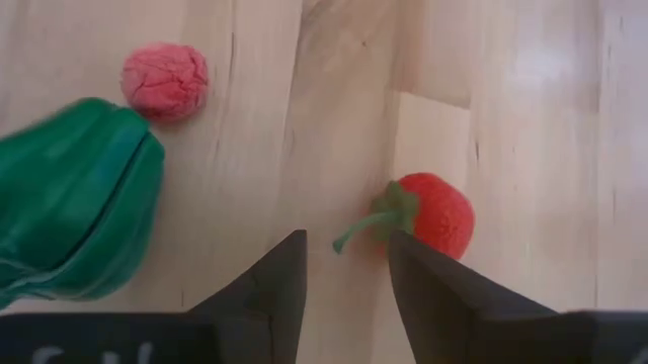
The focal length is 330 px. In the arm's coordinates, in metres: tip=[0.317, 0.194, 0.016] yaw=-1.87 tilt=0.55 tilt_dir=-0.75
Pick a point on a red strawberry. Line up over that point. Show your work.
Red strawberry: at (436, 214)
Where the gripper would land: (327, 237)
Offset right in the picture ≈ 0.035 m
Offset up in the picture ≈ 0.010 m
Picture right, in the arm's axes = (cos(yaw), sin(yaw)) = (cos(-1.87), sin(-1.87)) = (-0.295, -0.956)
Picture up, in the arm's axes = (-sin(yaw), cos(yaw)) = (0.956, -0.295)
Move = offset right * picture right + offset up * picture up = 0.035 * (-0.295, -0.956) + 0.010 * (0.956, -0.295) = (-0.001, -0.036) m
New position = tip + move = (0.317, 0.194) + (-0.001, -0.036) = (0.316, 0.158) m
Length of the move = sqrt((-0.001)^2 + (-0.036)^2) = 0.036 m
Lined up to begin with (within 0.02 m)? 0.036 >= 0.02, so no
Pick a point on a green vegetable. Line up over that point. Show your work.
Green vegetable: at (75, 206)
Where the gripper would land: (327, 237)
Offset right in the picture ≈ -0.076 m
Offset up in the picture ≈ 0.009 m
Picture right, in the arm's axes = (cos(yaw), sin(yaw)) = (cos(-1.87), sin(-1.87)) = (-0.295, -0.956)
Picture up, in the arm's axes = (-sin(yaw), cos(yaw)) = (0.956, -0.295)
Move = offset right * picture right + offset up * picture up = -0.076 * (-0.295, -0.956) + 0.009 * (0.956, -0.295) = (0.031, 0.070) m
New position = tip + move = (0.317, 0.194) + (0.031, 0.070) = (0.348, 0.264) m
Length of the move = sqrt(0.031^2 + 0.070^2) = 0.077 m
Lined up to begin with (within 0.02 m)? 0.077 >= 0.02, so no
